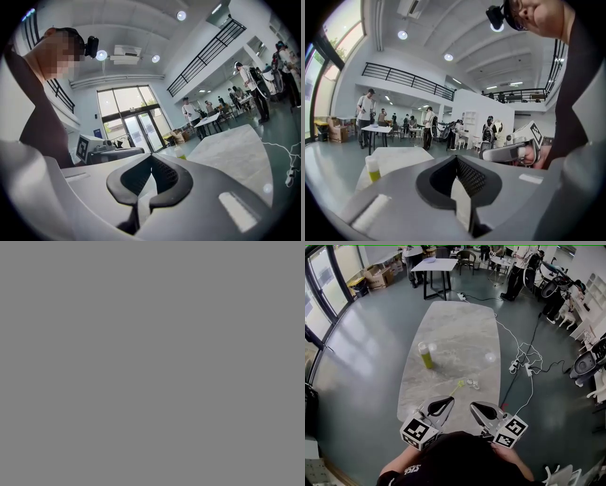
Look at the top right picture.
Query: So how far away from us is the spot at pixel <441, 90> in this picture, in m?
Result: Approx. 4.658 m.
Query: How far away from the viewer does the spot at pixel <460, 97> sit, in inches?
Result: Approx. 174.8 in.
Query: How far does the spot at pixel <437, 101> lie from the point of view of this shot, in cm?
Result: Approx. 439.5 cm.
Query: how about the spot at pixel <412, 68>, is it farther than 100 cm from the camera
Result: Yes.
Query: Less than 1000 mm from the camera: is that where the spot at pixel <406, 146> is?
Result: No.
